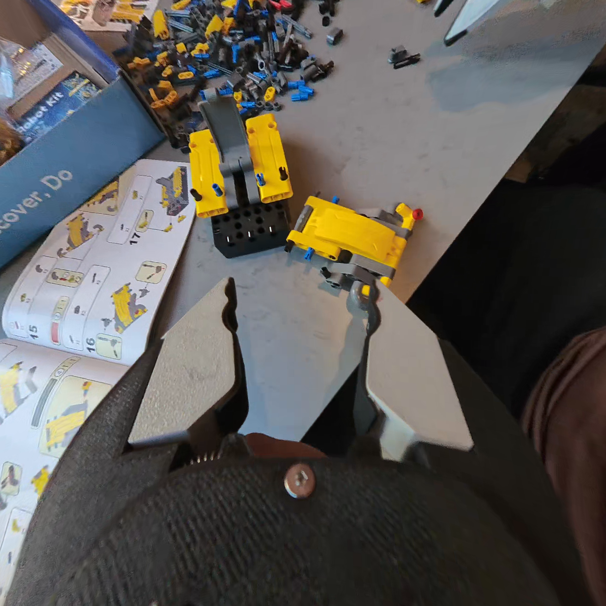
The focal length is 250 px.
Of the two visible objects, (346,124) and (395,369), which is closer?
(395,369)

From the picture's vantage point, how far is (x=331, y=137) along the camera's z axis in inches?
8.89

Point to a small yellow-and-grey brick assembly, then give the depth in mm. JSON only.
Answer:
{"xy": [347, 236], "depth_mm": 172}

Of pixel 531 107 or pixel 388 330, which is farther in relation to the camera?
pixel 531 107

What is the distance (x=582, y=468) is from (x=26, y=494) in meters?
0.388

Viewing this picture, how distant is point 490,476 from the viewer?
5.4cm

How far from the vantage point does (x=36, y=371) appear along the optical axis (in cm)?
18.4

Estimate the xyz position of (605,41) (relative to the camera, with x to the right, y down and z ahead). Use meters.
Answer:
(0.259, -0.224, 0.218)

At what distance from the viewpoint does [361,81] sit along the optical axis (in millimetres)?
236

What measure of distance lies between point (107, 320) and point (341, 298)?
179 millimetres

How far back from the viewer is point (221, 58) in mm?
251

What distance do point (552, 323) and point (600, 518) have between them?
0.538 ft

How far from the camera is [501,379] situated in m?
0.273

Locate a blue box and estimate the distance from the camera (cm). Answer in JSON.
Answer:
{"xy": [65, 147], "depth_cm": 19.5}

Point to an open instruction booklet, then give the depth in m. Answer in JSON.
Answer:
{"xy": [98, 255], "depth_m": 0.214}

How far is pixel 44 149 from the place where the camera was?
0.615 ft

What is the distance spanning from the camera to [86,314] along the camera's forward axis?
196 millimetres

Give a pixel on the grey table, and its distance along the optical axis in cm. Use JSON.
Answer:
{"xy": [377, 131], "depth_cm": 22.2}

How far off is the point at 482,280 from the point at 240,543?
349mm

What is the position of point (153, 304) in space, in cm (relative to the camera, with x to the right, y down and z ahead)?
(-11.4, 0.1, 19.5)

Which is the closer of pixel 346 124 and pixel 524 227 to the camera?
pixel 346 124
